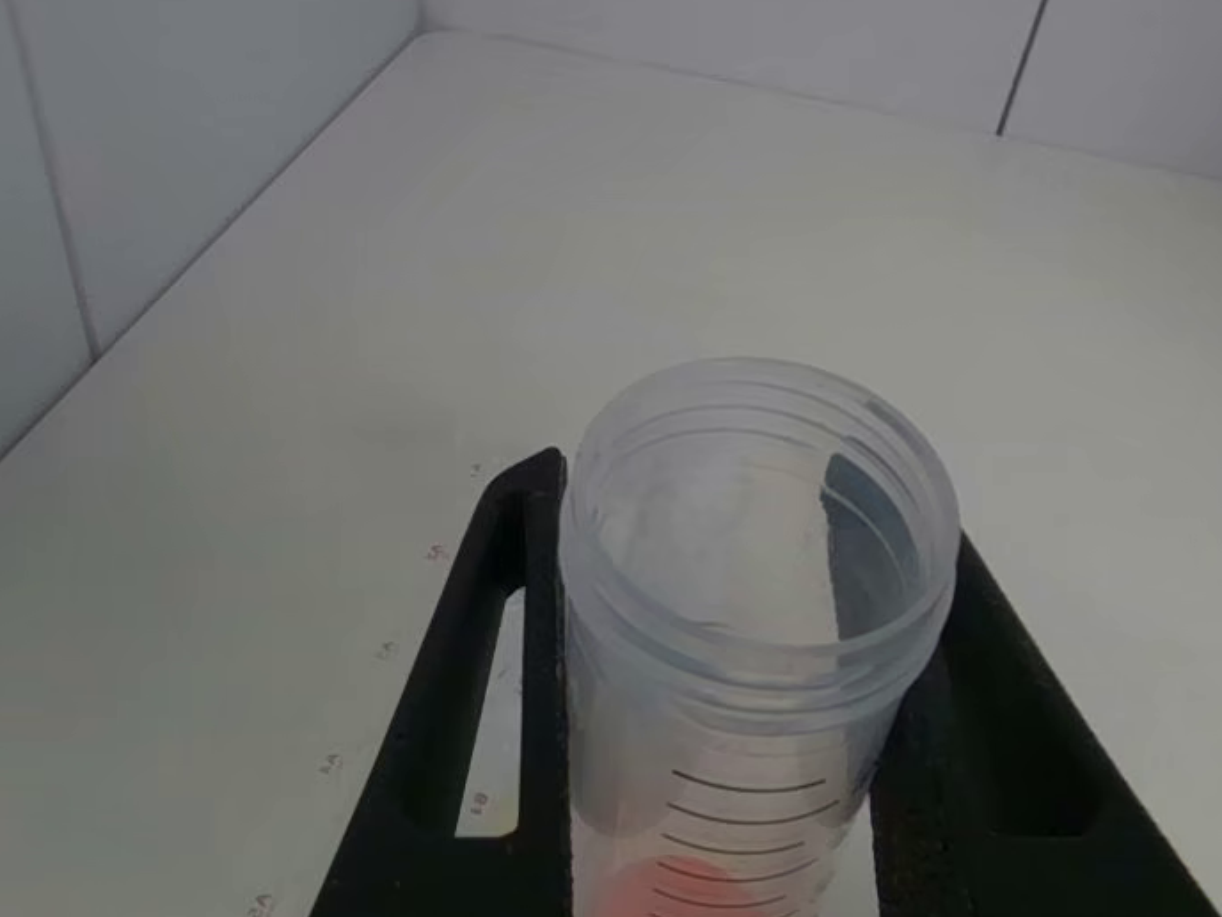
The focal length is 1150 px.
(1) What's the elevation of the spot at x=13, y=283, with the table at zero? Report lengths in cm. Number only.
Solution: 6.0
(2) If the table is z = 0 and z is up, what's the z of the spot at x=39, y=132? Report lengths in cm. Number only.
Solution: 10.2
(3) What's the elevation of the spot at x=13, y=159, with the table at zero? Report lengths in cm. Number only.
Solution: 10.0
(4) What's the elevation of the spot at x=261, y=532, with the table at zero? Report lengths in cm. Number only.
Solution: 0.0
